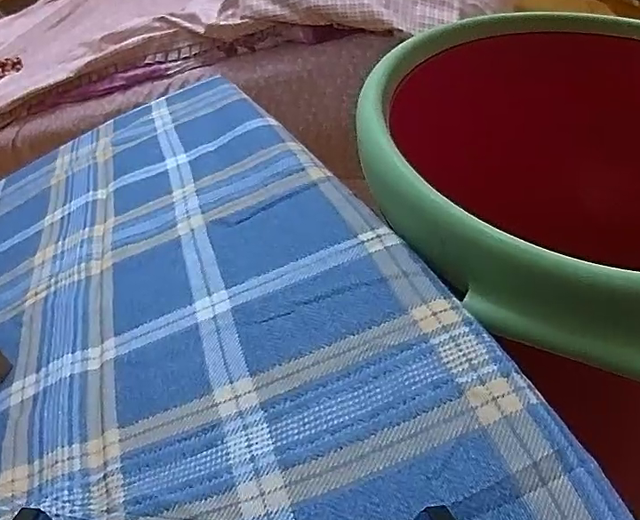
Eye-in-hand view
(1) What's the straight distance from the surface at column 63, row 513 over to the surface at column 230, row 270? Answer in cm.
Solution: about 11.2 centimeters
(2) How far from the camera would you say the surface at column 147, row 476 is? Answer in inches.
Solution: about 5.8 inches
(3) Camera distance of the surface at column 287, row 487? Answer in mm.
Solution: about 135 millimeters
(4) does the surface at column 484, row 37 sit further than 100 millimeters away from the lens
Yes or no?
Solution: yes
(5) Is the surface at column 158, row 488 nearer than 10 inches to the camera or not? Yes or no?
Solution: yes
